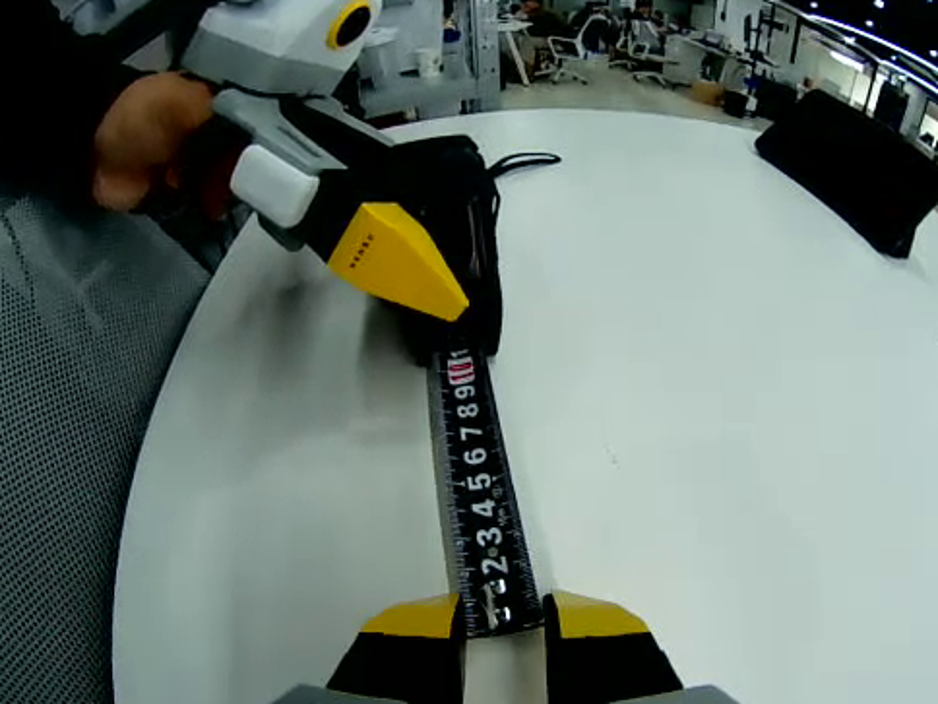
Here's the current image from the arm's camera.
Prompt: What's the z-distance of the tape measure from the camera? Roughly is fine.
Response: 125 millimeters.

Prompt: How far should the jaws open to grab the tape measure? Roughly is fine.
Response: 24 millimeters.

